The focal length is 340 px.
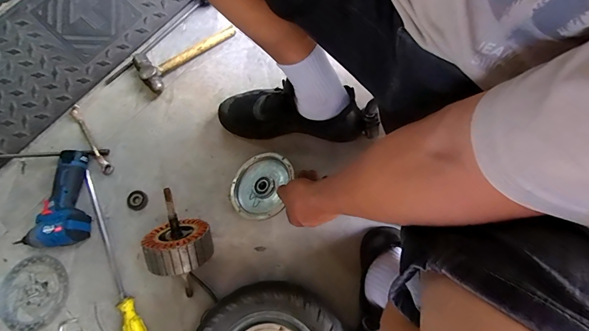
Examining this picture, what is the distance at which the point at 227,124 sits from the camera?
2.198 feet

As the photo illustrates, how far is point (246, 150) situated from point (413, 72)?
1.378 feet

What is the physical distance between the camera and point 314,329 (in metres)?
0.514

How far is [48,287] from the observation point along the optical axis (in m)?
0.634

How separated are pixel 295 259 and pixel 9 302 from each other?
55.2 centimetres

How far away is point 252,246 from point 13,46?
2.297 feet

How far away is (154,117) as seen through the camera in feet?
2.389

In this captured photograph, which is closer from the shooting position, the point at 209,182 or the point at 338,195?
the point at 338,195

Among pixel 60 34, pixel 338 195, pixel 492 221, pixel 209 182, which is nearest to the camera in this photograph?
pixel 492 221

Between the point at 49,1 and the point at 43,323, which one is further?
the point at 49,1

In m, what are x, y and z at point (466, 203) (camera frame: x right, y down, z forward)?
(0.119, 0.026, 0.237)

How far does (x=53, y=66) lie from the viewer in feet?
2.458

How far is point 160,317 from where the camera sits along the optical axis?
0.616 meters

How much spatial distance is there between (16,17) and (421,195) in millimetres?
948

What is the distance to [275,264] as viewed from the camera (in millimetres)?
618

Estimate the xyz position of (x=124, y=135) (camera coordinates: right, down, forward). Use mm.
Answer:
(-368, -64, 721)

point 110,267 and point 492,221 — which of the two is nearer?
point 492,221

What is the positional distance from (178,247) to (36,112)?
1.656 ft

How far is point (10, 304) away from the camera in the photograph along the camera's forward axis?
0.634 meters

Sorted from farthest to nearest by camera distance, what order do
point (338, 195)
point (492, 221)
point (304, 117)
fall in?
1. point (304, 117)
2. point (338, 195)
3. point (492, 221)

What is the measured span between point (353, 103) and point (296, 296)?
1.125 ft

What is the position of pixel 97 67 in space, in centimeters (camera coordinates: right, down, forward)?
(-45.2, -22.6, 76.2)

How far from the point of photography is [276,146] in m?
0.696
